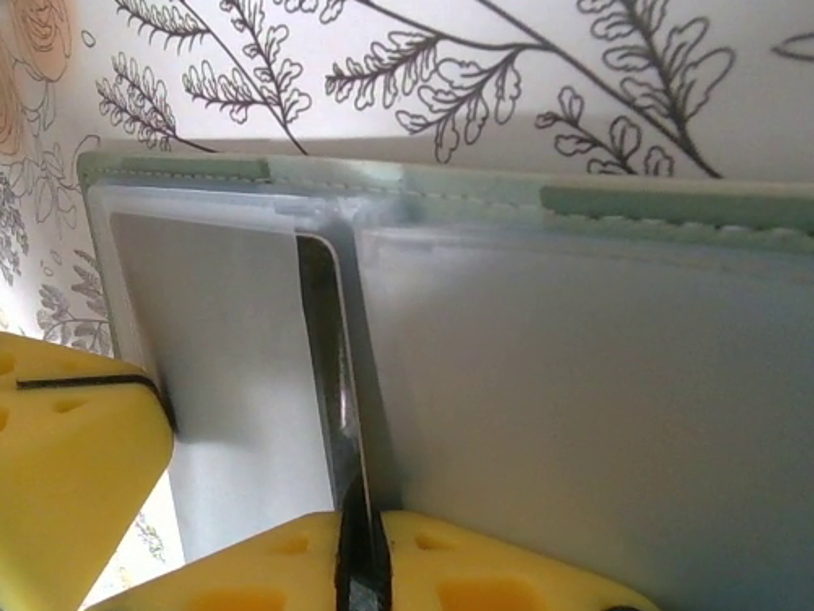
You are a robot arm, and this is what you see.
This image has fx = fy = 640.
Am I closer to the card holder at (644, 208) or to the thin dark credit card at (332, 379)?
The thin dark credit card.
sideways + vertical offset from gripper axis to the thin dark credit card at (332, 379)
Left: 0.4 cm / up: 2.3 cm.
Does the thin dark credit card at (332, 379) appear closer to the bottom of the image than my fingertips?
No.
